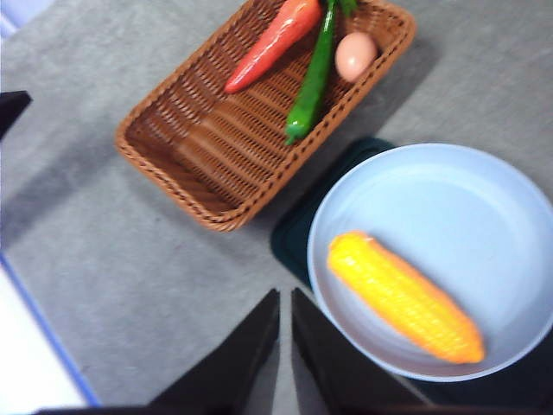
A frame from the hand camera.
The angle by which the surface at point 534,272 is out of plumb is 60 degrees.
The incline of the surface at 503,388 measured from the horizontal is 1 degree.
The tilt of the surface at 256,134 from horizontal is 2 degrees.
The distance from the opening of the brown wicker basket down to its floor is 0.050 meters.
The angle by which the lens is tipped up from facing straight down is 29 degrees.
